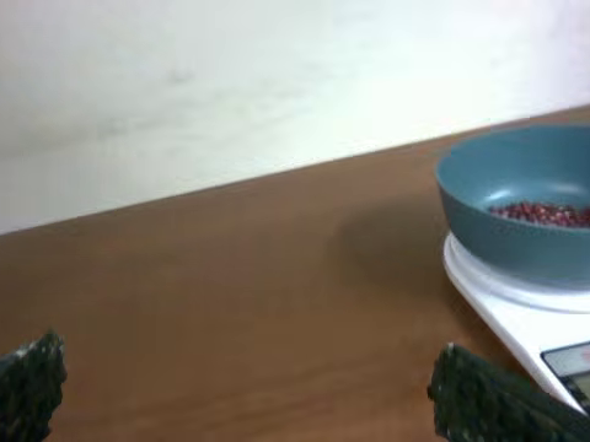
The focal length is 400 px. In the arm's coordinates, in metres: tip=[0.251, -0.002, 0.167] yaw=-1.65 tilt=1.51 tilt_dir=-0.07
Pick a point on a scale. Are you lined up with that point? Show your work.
Scale: at (572, 335)
Going straight down, the gripper lands: below the image
Offset right in the image ≈ 0.181 m
Offset up in the image ≈ 0.124 m
Image right, in the arm's axes = (cos(yaw), sin(yaw)) = (cos(-1.65), sin(-1.65)) = (-0.079, -0.997)
Image up, in the arm's axes = (-sin(yaw), cos(yaw)) = (0.997, -0.079)
Move = offset right × image right + offset up × image up = 0.181 × (-0.079, -0.997) + 0.124 × (0.997, -0.079) = (0.109, -0.190) m
New position = tip + move = (0.251, -0.002) + (0.109, -0.190) = (0.360, -0.192) m
Length of the move = √(0.109² + (-0.190)²) = 0.219 m
Lined up (within 0.02 m)? 0.219 ≥ 0.02, so no
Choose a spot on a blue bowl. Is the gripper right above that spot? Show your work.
Blue bowl: at (558, 165)
Going straight down, the gripper lands: below the image
Offset right in the image ≈ 0.252 m
Offset up in the image ≈ 0.264 m
Image right, in the arm's axes = (cos(yaw), sin(yaw)) = (cos(-1.65), sin(-1.65)) = (-0.079, -0.997)
Image up, in the arm's axes = (-sin(yaw), cos(yaw)) = (0.997, -0.079)
Move = offset right × image right + offset up × image up = 0.252 × (-0.079, -0.997) + 0.264 × (0.997, -0.079) = (0.243, -0.272) m
New position = tip + move = (0.251, -0.002) + (0.243, -0.272) = (0.494, -0.274) m
Length of the move = √(0.243² + (-0.272)²) = 0.365 m
Lined up (within 0.02 m)? 0.365 ≥ 0.02, so no
